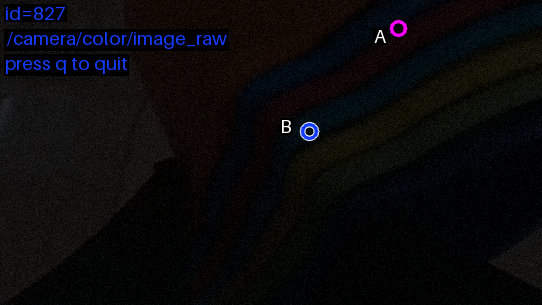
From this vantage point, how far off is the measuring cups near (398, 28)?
Roughly 7.6 centimeters
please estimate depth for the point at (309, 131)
Roughly 7.7 centimeters
